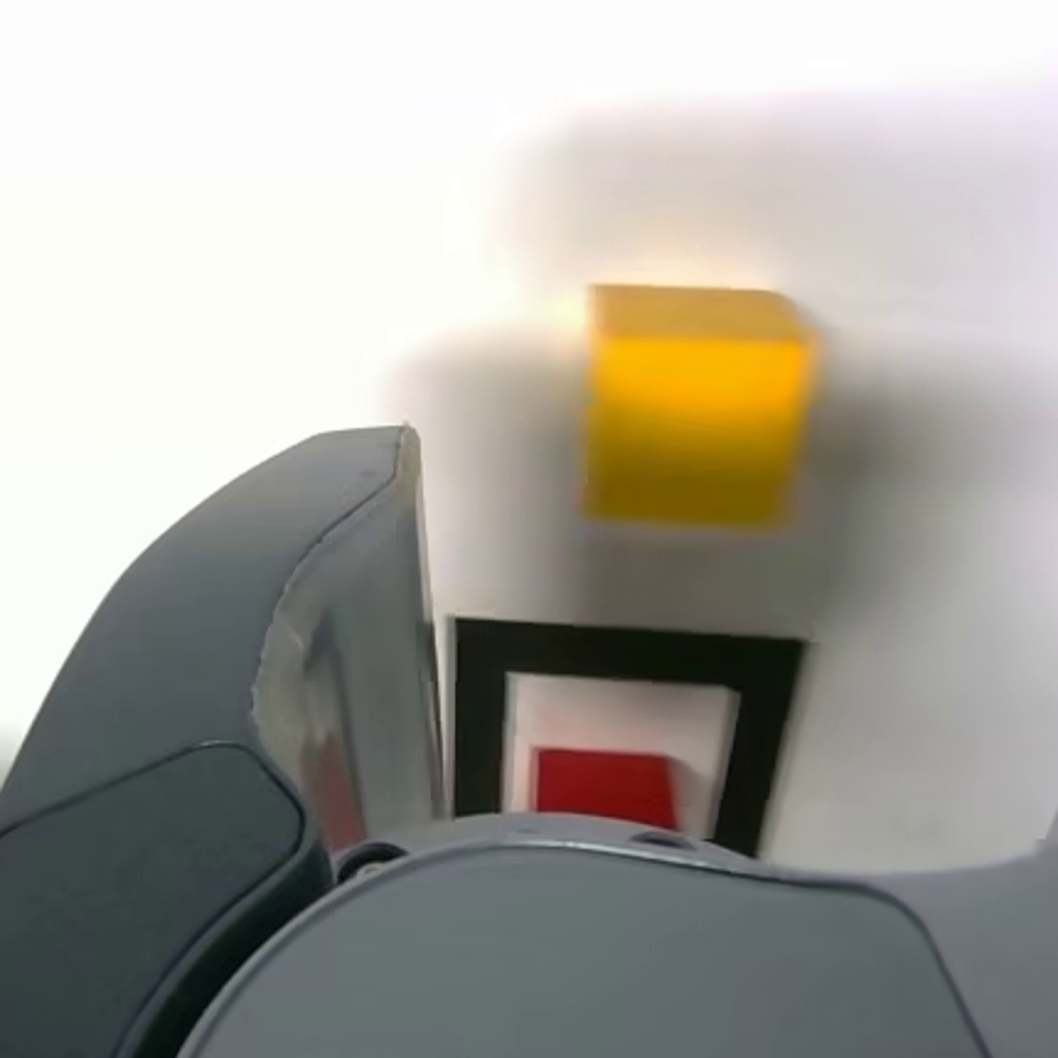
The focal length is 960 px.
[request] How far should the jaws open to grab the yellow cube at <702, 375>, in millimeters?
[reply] It measures about 41 mm.
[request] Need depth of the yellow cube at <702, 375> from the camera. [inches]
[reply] Maybe 7.3 in.
